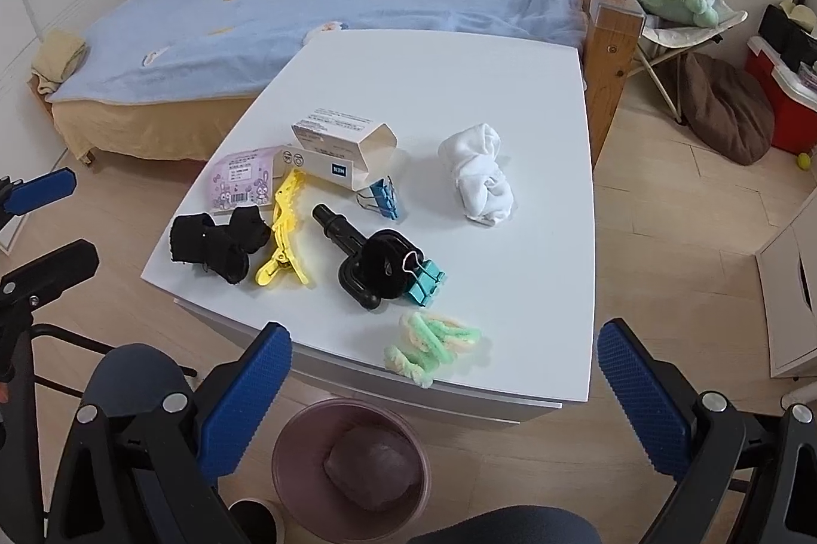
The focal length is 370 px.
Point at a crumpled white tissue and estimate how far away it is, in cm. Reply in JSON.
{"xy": [482, 179], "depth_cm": 23.0}
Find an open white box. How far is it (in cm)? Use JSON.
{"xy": [344, 146], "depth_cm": 24.2}
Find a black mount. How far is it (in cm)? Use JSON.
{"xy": [371, 263], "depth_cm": 21.8}
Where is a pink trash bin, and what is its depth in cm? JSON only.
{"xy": [350, 469], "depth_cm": 50.8}
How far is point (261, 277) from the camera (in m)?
0.219
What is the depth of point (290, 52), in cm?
53.8
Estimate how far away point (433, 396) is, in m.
0.264
